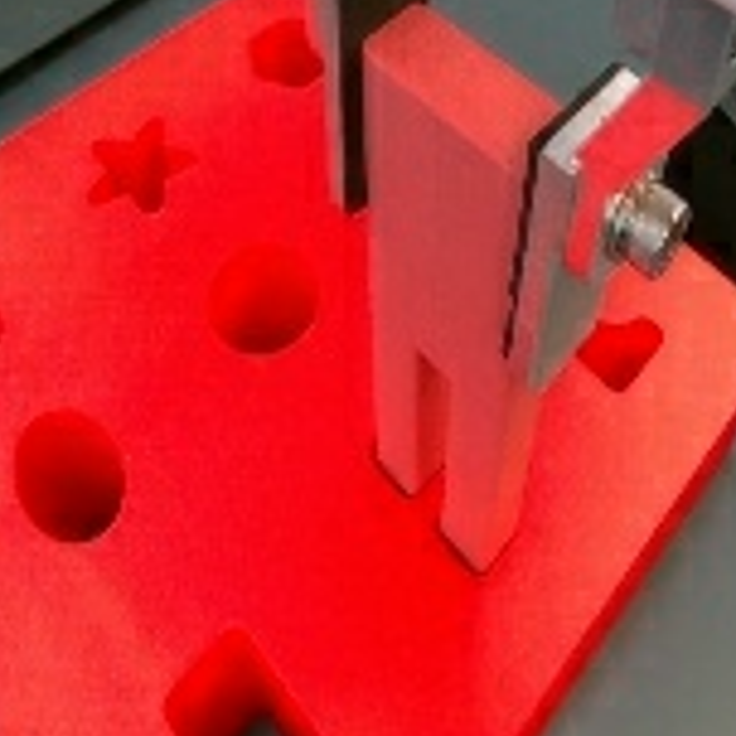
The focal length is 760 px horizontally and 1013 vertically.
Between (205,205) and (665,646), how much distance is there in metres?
0.183

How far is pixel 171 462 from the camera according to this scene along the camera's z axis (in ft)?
0.687

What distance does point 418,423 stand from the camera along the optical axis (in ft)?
0.586

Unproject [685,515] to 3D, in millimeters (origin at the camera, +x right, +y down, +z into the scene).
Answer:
(106, 37, 247)

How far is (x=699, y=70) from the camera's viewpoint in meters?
0.096

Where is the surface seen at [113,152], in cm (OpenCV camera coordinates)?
(-9.0, -5.7, 27.4)

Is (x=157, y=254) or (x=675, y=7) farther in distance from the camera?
(x=157, y=254)

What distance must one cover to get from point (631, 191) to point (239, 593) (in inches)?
4.98

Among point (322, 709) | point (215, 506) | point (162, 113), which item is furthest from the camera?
point (162, 113)

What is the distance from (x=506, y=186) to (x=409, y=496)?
97mm

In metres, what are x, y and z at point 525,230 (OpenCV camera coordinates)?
(0.025, -0.016, 0.119)

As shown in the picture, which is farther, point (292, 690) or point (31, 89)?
point (31, 89)

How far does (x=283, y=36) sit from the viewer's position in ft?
1.014

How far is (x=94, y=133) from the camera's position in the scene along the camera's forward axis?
275 millimetres

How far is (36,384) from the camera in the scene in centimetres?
22.2

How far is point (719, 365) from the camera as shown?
22.1 centimetres

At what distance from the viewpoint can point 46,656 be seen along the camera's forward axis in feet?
0.603

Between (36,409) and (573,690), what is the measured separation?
0.557 feet

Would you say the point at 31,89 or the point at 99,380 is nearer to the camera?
the point at 99,380

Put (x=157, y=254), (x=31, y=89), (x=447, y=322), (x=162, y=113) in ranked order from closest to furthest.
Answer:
(x=447, y=322) → (x=157, y=254) → (x=162, y=113) → (x=31, y=89)

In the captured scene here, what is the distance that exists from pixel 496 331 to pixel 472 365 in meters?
0.012

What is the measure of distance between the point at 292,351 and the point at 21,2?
242mm

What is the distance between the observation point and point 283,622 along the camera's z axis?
187 mm
